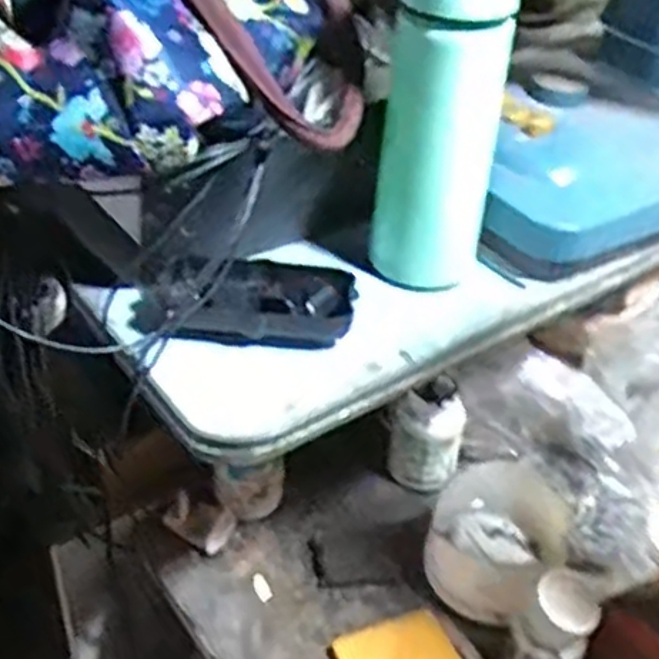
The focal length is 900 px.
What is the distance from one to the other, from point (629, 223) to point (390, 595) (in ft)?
0.95

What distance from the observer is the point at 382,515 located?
665mm

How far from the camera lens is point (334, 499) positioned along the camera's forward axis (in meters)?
0.67

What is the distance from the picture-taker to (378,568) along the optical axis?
0.63m

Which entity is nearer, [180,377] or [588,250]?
[180,377]

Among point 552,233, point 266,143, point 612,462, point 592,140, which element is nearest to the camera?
point 266,143

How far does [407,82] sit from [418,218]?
0.297ft

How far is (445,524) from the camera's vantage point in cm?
63.3

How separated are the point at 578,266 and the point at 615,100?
16.4cm

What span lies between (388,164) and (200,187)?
0.12m

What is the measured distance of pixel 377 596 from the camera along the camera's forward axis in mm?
615

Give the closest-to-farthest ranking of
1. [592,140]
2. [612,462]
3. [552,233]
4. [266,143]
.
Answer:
1. [266,143]
2. [552,233]
3. [592,140]
4. [612,462]

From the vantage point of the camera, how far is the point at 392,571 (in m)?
0.63

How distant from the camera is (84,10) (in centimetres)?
42.6

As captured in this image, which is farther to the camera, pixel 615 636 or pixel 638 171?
pixel 638 171

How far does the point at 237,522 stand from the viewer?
0.64 meters

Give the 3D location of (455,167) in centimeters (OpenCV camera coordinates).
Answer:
(7.4, -9.6, 53.2)

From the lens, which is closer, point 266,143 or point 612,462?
point 266,143

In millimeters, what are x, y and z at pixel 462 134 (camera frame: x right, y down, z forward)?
(77, -112, 517)

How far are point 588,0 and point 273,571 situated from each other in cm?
63.6

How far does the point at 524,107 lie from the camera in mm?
623

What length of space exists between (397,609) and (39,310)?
30.0cm

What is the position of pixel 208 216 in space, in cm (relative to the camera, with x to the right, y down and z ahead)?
(-6.8, -6.4, 50.2)
